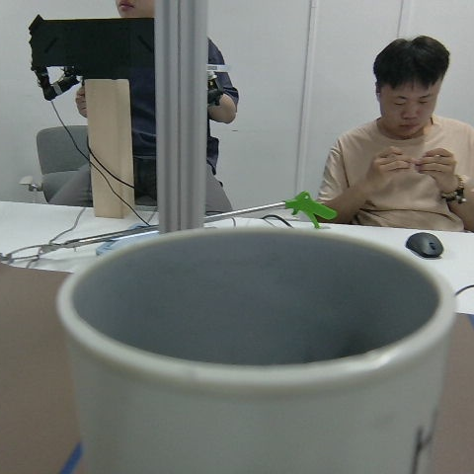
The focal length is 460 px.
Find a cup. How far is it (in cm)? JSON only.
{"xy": [335, 395], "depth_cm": 6.7}
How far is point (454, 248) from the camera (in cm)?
113.4
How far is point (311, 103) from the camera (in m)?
2.363
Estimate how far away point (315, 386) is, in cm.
6.6
